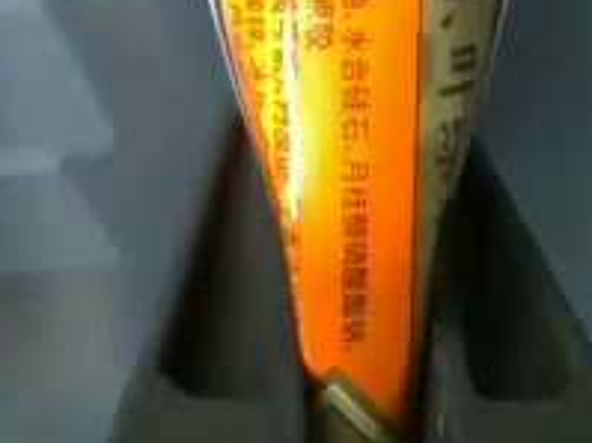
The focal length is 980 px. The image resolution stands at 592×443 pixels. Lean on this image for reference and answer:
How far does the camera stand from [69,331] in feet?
0.526

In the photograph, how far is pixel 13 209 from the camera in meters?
0.150

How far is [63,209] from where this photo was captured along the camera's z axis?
15.4cm

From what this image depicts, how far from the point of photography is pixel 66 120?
0.492ft

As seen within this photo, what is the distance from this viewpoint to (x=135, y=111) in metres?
0.154

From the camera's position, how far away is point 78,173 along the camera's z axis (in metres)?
0.153

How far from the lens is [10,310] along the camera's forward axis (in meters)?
0.154

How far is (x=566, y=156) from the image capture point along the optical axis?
0.207m
